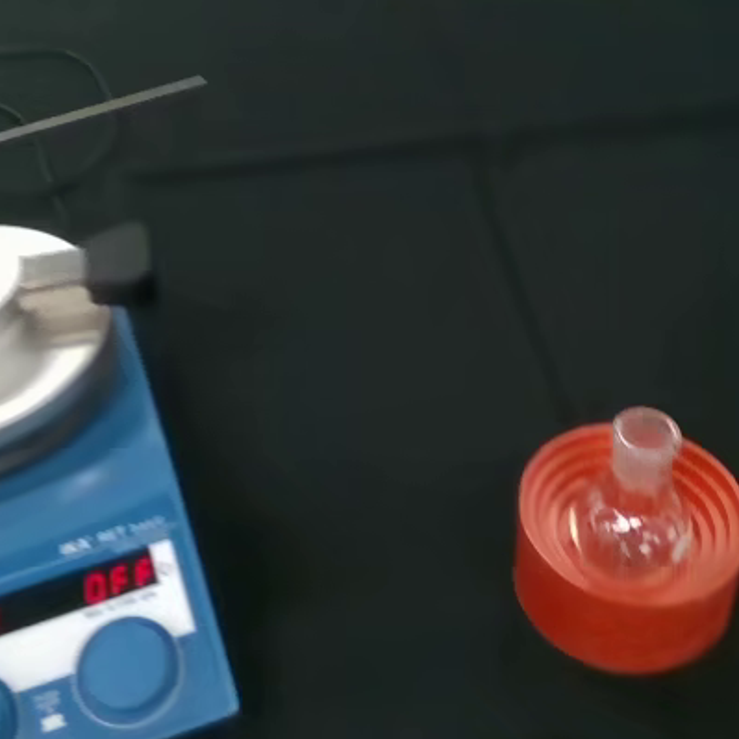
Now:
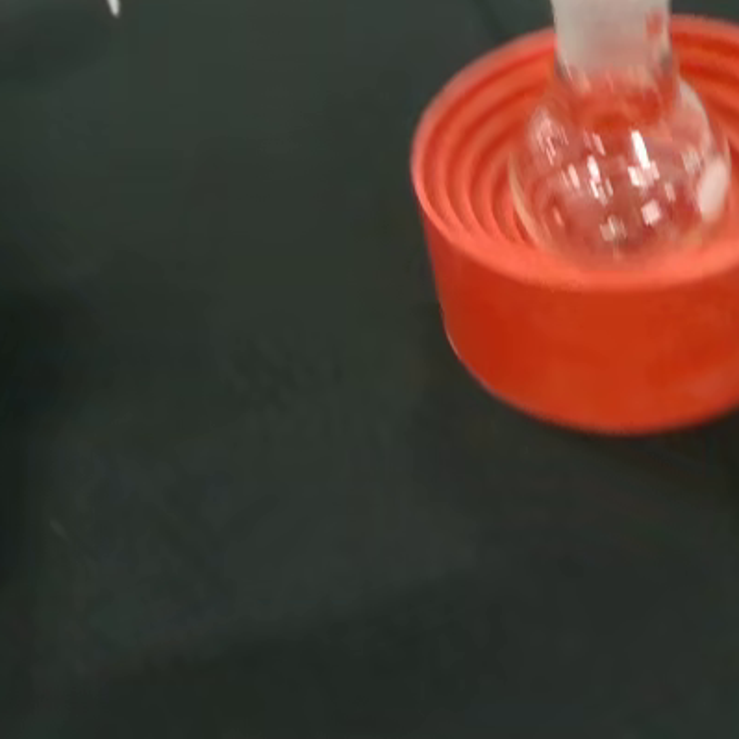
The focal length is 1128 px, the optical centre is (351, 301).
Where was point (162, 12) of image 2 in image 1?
[330, 318]
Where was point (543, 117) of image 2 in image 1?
[597, 495]
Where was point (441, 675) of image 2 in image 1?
out of view
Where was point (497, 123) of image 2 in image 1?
[564, 479]
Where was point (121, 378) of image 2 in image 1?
[317, 586]
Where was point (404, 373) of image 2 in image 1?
[490, 612]
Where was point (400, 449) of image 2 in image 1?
[488, 661]
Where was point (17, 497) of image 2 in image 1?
[258, 655]
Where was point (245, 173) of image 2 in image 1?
[390, 454]
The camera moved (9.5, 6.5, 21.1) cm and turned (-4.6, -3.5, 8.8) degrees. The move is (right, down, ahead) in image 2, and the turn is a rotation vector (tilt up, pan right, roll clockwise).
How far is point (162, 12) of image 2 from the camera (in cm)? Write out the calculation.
Match in image 1: (330, 318)
Lens distortion: small
With the camera's turn undone = (330, 318) rotated by (4.6, 3.5, -8.8) degrees = (395, 225)
Shift in x = 395 - 162 = 233 px
Pixels from centre = 395 - 351 = 44 px
Depth = (focal length · move right - pixels from centre · move ahead) / shift = (1128 · 9.5 - 44 · 21.1) / 233 = (10716 - 928.4) / 233 = 9787.6 / 233 = 42.0 cm
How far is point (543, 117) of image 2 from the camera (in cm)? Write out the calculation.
Match in image 1: (597, 495)
Lens distortion: small
With the camera's turn undone = (597, 495) rotated by (4.6, 3.5, -8.8) degrees = (688, 360)
Shift in y = 360 - 117 = 243 px
Pixels from centre = 360 - 301 = 59 px
Depth = (focal length · move down - pixels from centre · move ahead) / shift = (1128 · 6.5 - 59 · 21.1) / 243 = (7332 - 1244.9) / 243 = 6087.1 / 243 = 25.0 cm
